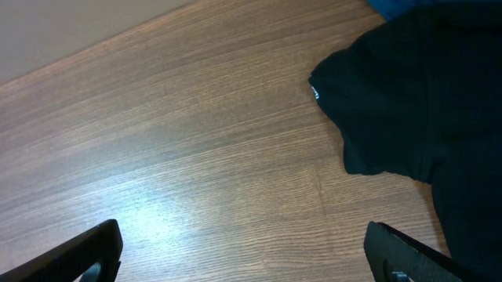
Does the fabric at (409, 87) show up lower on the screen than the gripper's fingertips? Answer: no
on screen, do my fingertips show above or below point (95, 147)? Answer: below
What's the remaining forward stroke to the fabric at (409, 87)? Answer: 7.3 inches
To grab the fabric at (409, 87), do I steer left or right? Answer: right
